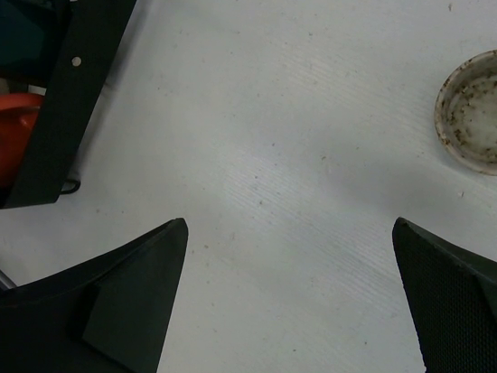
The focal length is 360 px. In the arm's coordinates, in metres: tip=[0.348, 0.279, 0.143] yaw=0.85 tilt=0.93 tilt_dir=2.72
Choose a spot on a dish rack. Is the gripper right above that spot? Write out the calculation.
Dish rack: at (85, 69)
Spot straight below the gripper: (351, 197)
Error right in the image ≈ -0.220 m
Error up in the image ≈ 0.106 m
Image right, in the arm's axes = (cos(yaw), sin(yaw)) = (cos(0.85), sin(0.85)) = (0.660, 0.751)
Image up, in the arm's axes = (-sin(yaw), cos(yaw)) = (-0.751, 0.660)
Move = error right × image right + error up × image up = -0.220 × (0.660, 0.751) + 0.106 × (-0.751, 0.660) = (-0.225, -0.095) m
Target = tip + move = (0.348, 0.279) + (-0.225, -0.095) = (0.123, 0.184) m
Distance to move = √((-0.225)² + (-0.095)²) = 0.244 m
Lined up (within 0.02 m)? 0.244 ≥ 0.02, so no
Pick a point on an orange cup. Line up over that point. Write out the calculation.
Orange cup: at (8, 133)
Spot straight below the gripper: (351, 197)
Error right in the image ≈ -0.280 m
Error up in the image ≈ 0.052 m
Image right, in the arm's axes = (cos(yaw), sin(yaw)) = (cos(0.85), sin(0.85)) = (0.660, 0.751)
Image up, in the arm's axes = (-sin(yaw), cos(yaw)) = (-0.751, 0.660)
Move = error right × image right + error up × image up = -0.280 × (0.660, 0.751) + 0.052 × (-0.751, 0.660) = (-0.224, -0.176) m
Target = tip + move = (0.348, 0.279) + (-0.224, -0.176) = (0.124, 0.103) m
Distance to move = √((-0.224)² + (-0.176)²) = 0.285 m
Lined up before the move (within 0.02 m)? 0.285 ≥ 0.02, so no
